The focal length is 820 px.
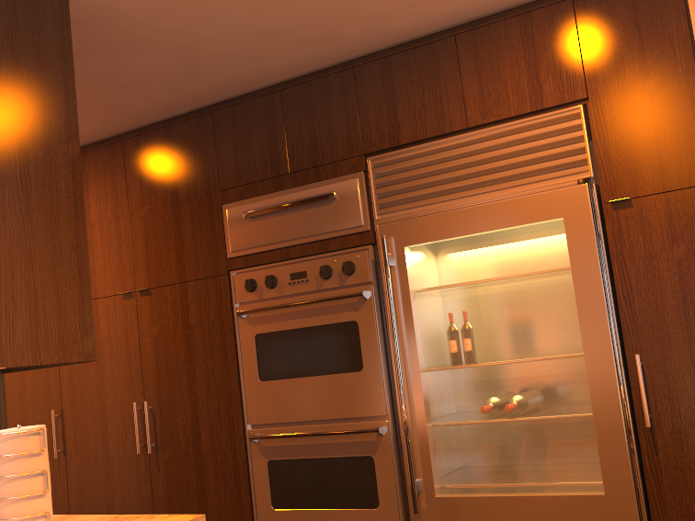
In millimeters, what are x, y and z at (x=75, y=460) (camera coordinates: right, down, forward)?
(-1430, 1055, 4261)

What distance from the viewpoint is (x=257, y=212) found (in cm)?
371

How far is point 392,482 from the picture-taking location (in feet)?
11.0

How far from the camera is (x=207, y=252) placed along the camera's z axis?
3893mm

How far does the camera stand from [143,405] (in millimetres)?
4046

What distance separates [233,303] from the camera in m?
3.82

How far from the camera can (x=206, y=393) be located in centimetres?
386

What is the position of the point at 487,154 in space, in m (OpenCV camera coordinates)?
(0.55, -0.42, 3.23)

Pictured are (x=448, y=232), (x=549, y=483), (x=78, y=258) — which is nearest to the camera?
(x=78, y=258)

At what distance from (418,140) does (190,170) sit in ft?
3.99

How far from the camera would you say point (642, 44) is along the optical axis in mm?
2961

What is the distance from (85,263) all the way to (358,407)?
4.65 ft

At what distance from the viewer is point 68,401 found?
4307mm

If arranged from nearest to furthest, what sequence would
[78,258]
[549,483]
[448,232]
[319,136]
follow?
[78,258], [549,483], [448,232], [319,136]

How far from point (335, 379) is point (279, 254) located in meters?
0.62

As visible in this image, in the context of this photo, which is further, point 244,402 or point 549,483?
point 244,402

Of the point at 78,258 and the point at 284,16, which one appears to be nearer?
the point at 78,258

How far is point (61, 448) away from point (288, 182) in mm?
1960

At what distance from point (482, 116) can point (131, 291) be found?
1.99 metres

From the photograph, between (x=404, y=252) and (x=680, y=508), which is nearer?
(x=680, y=508)

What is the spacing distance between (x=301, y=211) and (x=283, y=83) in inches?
24.7

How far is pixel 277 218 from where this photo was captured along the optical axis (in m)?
3.68

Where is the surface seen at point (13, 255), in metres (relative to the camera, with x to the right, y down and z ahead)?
(-0.94, -0.01, 2.26)
